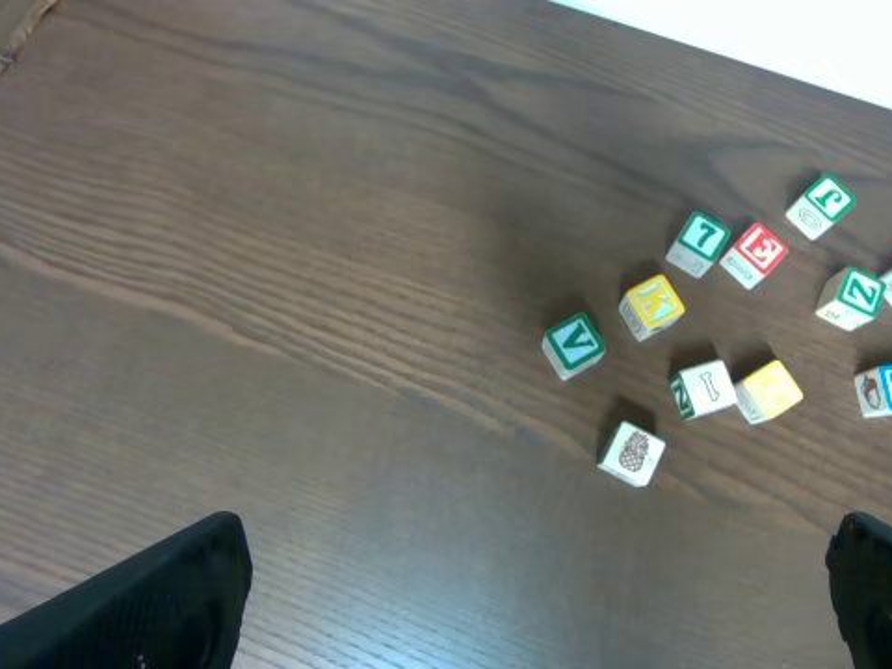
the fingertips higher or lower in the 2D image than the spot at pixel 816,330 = lower
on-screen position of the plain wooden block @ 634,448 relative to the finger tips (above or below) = above
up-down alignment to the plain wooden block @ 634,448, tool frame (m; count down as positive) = 0.155
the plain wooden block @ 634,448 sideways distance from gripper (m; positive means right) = 0.062
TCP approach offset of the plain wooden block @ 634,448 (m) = 0.234
